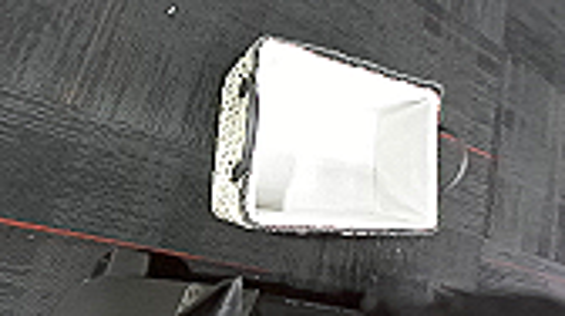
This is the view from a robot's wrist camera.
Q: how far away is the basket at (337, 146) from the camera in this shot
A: 673 millimetres
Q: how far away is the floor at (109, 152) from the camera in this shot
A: 502 millimetres
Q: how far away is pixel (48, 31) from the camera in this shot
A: 481 millimetres
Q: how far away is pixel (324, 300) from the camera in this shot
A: 654 millimetres
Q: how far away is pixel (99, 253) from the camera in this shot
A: 485 millimetres
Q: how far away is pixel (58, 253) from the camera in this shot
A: 462 millimetres
